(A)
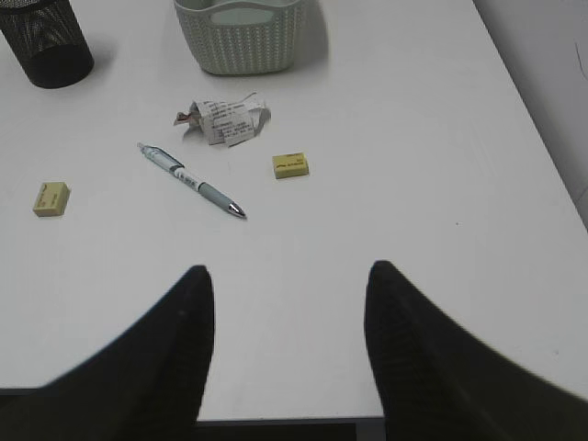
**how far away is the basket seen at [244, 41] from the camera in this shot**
approx. 49.2 centimeters

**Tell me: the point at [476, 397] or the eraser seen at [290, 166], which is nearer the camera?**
the point at [476, 397]

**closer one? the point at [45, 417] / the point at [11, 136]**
the point at [45, 417]

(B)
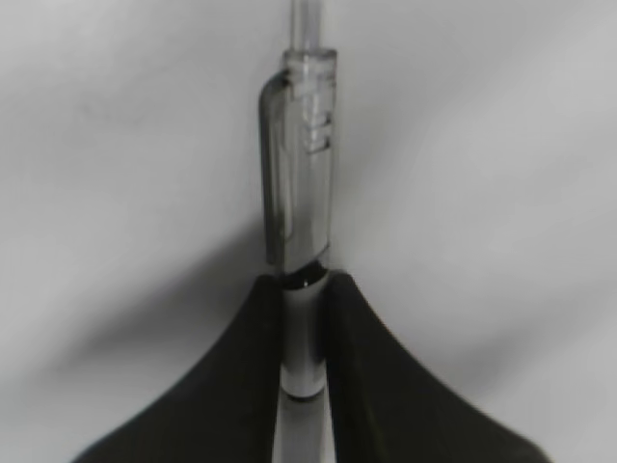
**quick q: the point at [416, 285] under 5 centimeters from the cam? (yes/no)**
no

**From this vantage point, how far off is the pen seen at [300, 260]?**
approx. 10.6 centimeters

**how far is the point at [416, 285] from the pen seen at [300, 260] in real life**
approx. 3.3 centimeters

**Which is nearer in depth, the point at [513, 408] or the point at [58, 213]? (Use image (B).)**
the point at [58, 213]

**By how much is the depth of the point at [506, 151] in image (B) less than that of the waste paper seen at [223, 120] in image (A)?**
34.7 centimeters

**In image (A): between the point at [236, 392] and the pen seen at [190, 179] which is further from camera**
the pen seen at [190, 179]

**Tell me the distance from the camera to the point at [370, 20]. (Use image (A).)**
approx. 60.4 centimeters

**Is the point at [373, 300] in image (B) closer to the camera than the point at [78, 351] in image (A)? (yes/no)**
yes

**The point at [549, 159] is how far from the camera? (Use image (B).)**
approx. 11.0 centimeters

